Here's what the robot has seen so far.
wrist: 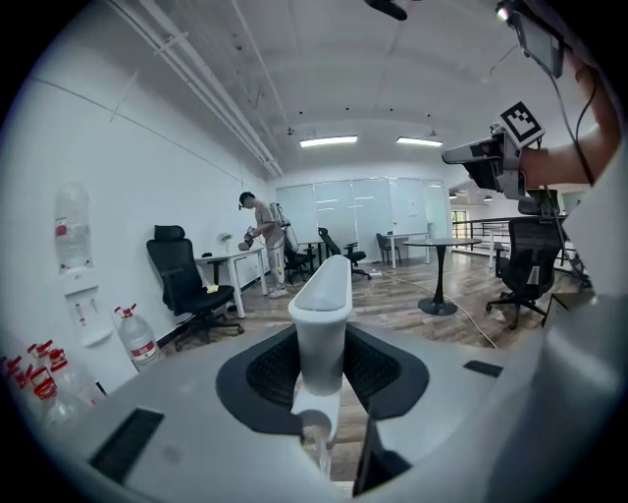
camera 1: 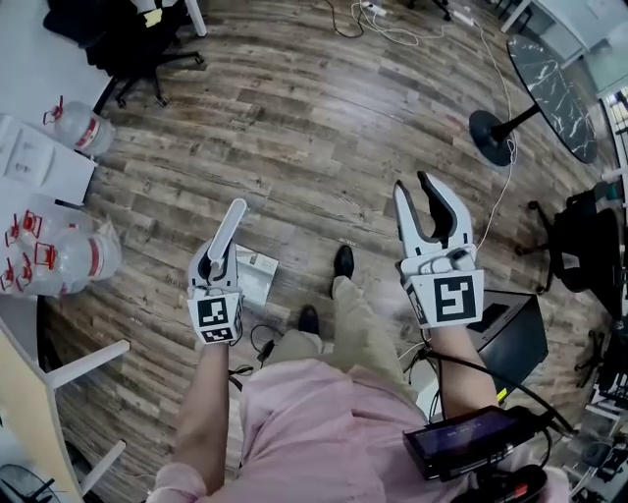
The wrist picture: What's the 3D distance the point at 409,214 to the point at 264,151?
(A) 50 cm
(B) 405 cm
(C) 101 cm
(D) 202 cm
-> B
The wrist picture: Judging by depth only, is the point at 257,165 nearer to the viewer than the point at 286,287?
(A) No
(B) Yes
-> A
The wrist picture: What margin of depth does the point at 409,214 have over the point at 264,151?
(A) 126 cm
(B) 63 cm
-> A
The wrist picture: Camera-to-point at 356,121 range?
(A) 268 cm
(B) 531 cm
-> A
